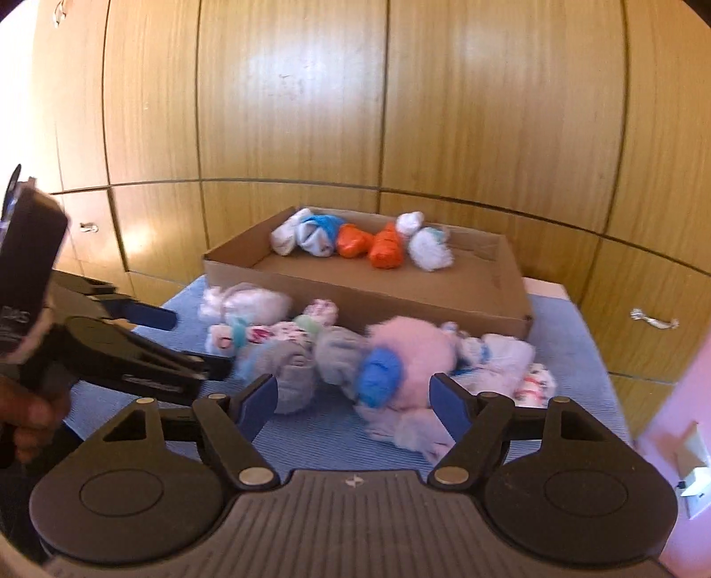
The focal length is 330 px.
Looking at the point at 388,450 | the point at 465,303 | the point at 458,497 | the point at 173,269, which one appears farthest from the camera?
the point at 173,269

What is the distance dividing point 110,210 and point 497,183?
778 millimetres

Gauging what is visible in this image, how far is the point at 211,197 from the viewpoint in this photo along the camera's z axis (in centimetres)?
49.2

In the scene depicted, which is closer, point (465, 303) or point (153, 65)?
point (465, 303)

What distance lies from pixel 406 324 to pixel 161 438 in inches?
6.85

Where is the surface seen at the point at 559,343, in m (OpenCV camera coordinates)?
(0.192, 0.039, 0.246)

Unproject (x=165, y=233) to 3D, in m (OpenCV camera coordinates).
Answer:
(-0.361, -0.132, 0.563)

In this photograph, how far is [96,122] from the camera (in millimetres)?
484

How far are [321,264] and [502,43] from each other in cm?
35.2

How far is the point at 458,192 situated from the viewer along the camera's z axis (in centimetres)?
37.2

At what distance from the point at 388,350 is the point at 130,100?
66.9 centimetres

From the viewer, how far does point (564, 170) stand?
30.4 centimetres

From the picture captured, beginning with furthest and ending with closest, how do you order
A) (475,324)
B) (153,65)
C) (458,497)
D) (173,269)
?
(173,269)
(153,65)
(475,324)
(458,497)

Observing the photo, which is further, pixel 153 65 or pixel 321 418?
pixel 153 65

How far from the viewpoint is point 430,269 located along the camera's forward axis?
35.5 cm

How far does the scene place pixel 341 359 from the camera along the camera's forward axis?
0.655 feet

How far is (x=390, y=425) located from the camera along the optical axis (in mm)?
180

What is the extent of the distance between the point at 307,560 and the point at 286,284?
0.756 ft

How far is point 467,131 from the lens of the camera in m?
0.332

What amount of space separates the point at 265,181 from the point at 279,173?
2.7 cm

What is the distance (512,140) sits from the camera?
31.3 cm

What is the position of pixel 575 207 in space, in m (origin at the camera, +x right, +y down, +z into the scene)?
(0.285, -0.115, 0.318)

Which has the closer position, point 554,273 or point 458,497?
point 458,497
